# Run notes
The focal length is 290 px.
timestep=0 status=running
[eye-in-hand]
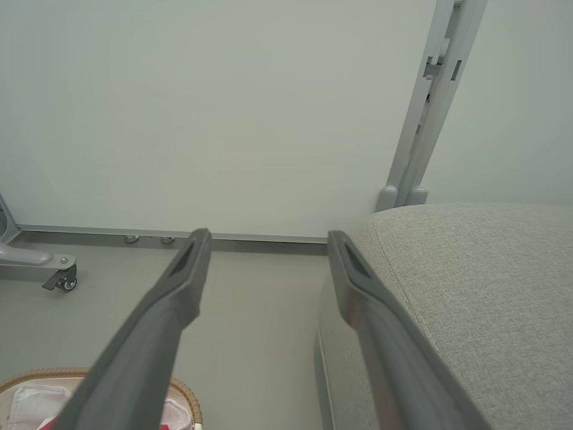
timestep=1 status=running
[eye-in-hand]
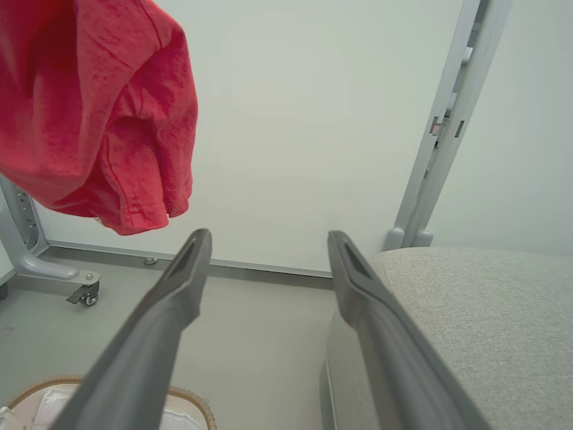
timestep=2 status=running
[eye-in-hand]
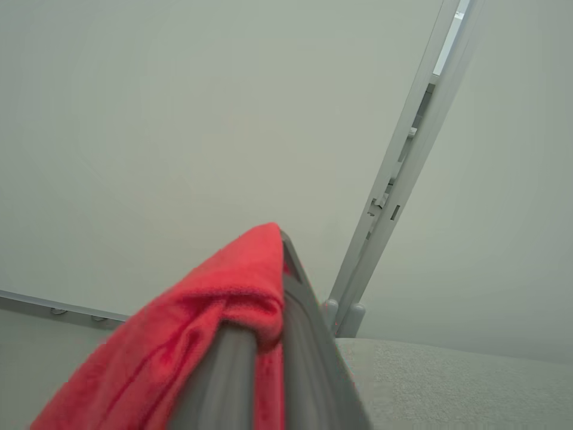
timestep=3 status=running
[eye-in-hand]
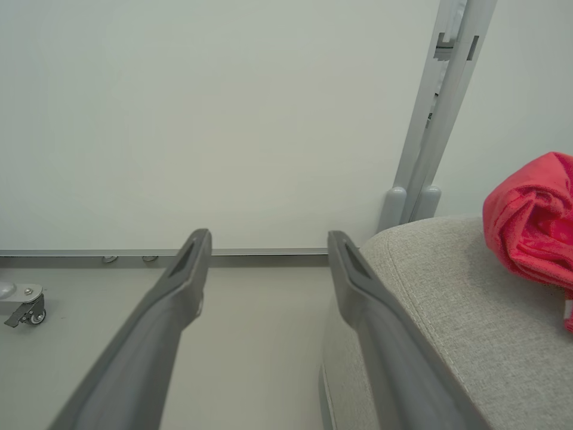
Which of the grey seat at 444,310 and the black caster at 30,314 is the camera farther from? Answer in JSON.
{"answer": "black caster"}

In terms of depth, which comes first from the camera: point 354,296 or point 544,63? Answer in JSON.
{"answer": "point 354,296"}

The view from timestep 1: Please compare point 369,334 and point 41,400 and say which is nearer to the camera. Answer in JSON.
{"answer": "point 369,334"}

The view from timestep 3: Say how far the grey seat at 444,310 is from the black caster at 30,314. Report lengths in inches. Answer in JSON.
{"answer_in": 28.2}

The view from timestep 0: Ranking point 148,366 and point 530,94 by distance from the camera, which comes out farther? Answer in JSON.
{"answer": "point 530,94"}

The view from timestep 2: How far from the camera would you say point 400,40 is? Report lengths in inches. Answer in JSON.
{"answer_in": 21.2}

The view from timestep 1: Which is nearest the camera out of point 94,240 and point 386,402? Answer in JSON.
{"answer": "point 386,402"}

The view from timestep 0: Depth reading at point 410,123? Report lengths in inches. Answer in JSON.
{"answer_in": 24.6}

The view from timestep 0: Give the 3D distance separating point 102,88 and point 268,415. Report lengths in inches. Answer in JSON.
{"answer_in": 26.9}

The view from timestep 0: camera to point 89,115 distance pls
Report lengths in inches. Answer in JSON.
{"answer_in": 22.4}

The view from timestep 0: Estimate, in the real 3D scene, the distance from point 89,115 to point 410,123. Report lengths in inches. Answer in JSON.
{"answer_in": 26.4}

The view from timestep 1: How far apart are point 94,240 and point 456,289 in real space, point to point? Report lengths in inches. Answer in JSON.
{"answer_in": 33.6}

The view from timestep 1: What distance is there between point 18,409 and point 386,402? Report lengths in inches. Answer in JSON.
{"answer_in": 21.2}

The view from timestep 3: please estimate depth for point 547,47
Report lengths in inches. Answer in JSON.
{"answer_in": 18.8}

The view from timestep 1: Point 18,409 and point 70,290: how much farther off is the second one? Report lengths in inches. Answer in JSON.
{"answer_in": 14.7}

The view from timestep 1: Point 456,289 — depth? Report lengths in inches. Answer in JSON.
{"answer_in": 14.6}

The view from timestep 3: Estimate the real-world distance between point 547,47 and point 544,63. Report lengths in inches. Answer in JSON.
{"answer_in": 0.9}

